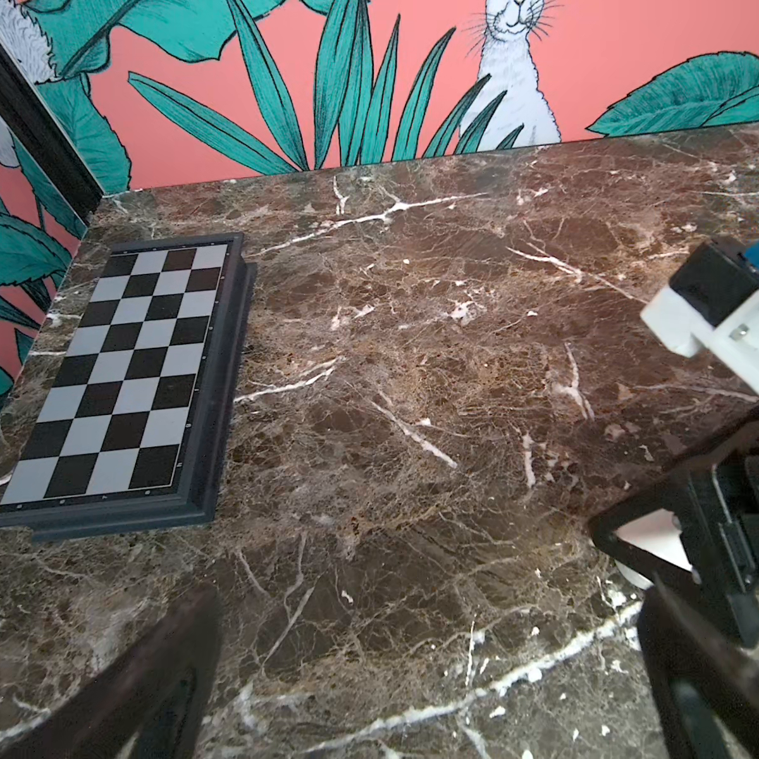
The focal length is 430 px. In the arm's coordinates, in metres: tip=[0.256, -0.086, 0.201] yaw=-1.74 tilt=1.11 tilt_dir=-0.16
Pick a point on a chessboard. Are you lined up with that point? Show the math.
Chessboard: at (118, 467)
Where the gripper would land if lowered vertically: (428, 671)
Error right in the image ≈ -0.206 m
Error up in the image ≈ 0.107 m
Image right, in the arm's axes = (cos(yaw), sin(yaw)) = (cos(-1.74), sin(-1.74)) = (-0.168, -0.986)
Image up, in the arm's axes = (-sin(yaw), cos(yaw)) = (0.986, -0.168)
Move = error right × image right + error up × image up = -0.206 × (-0.168, -0.986) + 0.107 × (0.986, -0.168) = (0.140, 0.185) m
New position = tip + move = (0.256, -0.086) + (0.140, 0.185) = (0.396, 0.099) m
Distance to move = √(0.140² + 0.185²) = 0.232 m
Lined up (within 0.02 m)? 0.232 ≥ 0.02, so no
